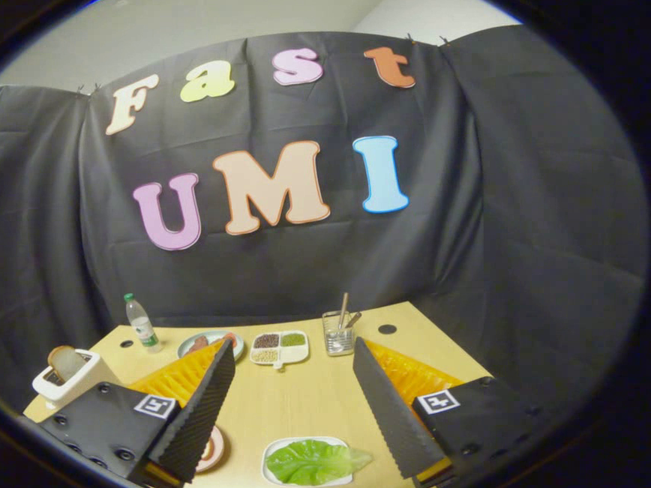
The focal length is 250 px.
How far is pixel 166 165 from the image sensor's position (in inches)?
29.15

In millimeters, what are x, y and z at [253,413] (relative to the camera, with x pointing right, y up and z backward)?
(-137, -402, -375)

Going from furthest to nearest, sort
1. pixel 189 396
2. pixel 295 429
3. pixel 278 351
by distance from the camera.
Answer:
pixel 278 351
pixel 295 429
pixel 189 396

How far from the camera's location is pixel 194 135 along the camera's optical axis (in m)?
0.735

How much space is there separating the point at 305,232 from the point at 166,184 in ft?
1.859

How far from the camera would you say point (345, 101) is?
0.772 meters

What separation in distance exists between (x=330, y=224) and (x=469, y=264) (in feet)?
2.061

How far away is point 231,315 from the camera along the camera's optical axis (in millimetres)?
870

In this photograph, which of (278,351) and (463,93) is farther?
(463,93)

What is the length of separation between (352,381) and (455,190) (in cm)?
83.5

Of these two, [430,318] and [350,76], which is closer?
[350,76]

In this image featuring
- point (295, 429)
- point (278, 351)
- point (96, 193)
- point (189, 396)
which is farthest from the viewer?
point (96, 193)

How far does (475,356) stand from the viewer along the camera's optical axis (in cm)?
95.3

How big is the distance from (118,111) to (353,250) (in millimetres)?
1298

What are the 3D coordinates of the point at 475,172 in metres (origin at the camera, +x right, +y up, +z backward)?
(0.627, 0.333, -0.838)

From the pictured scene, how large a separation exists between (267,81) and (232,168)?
1.431 ft

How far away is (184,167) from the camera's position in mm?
752

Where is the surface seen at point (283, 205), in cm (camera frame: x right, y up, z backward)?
(-14.1, 15.2, -81.5)

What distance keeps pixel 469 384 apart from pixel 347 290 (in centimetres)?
83.6

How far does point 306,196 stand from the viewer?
2.679 ft

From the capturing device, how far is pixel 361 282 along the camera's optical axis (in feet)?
2.925

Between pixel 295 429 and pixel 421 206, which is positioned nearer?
pixel 295 429

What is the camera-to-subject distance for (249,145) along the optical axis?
76.6 centimetres
